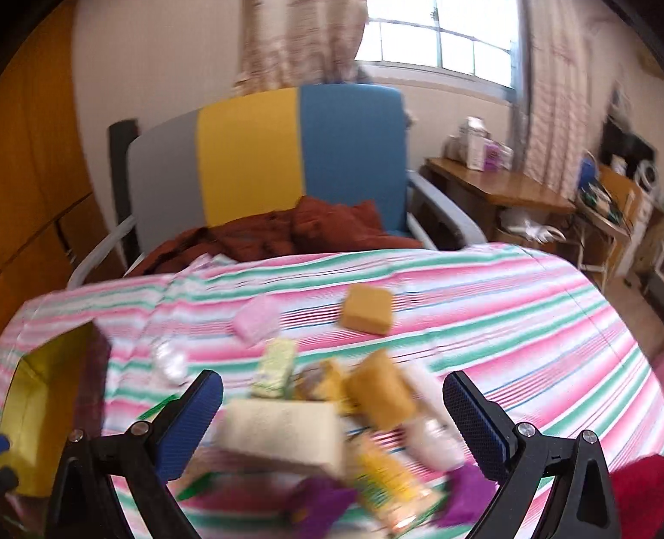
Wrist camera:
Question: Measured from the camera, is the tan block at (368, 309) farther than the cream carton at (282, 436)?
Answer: yes

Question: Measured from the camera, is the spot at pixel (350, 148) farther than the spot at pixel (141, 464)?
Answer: yes

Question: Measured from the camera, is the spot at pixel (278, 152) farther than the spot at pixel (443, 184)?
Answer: no

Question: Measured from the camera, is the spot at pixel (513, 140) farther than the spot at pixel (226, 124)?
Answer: yes

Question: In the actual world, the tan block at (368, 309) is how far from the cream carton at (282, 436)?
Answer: approximately 18.4 cm

